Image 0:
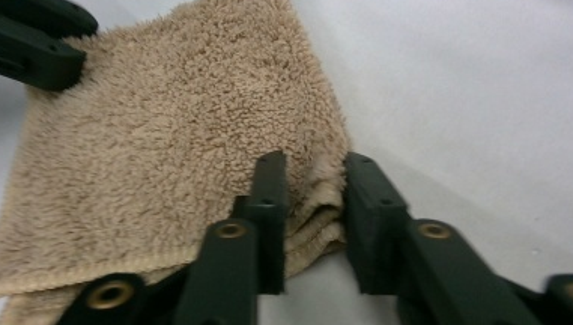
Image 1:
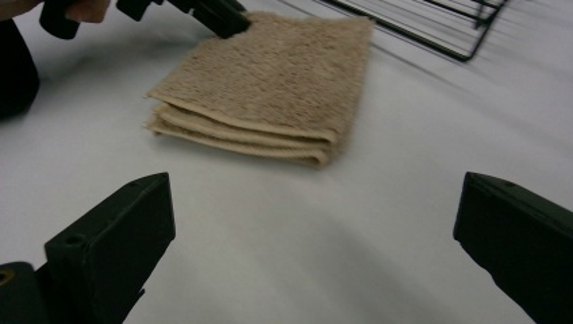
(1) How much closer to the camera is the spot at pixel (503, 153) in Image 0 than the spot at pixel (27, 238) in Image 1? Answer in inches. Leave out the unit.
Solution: 2.1
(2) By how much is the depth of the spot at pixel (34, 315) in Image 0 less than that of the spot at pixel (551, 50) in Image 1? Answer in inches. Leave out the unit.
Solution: 4.8
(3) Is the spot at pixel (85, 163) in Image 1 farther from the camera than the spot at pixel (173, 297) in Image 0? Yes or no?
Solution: yes
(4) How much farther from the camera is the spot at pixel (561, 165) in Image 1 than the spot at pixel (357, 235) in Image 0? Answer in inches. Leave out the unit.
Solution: 3.2
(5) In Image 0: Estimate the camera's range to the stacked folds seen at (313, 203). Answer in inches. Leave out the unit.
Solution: 3.4
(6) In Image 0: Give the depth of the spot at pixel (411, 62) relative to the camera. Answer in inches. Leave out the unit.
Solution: 5.2
